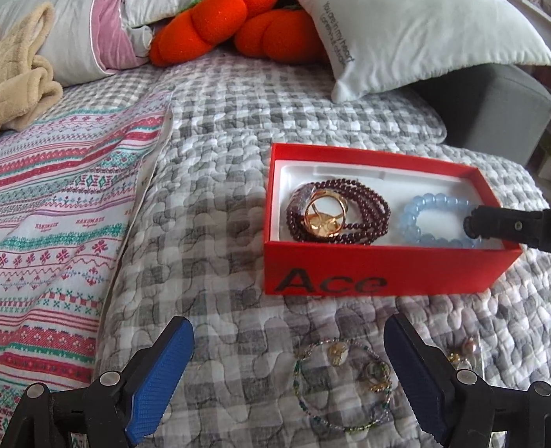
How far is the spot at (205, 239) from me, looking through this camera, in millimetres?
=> Approximately 223 mm.
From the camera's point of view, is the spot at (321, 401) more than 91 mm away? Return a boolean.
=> True
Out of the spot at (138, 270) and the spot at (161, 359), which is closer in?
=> The spot at (161, 359).
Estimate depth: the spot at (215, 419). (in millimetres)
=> About 134 mm.
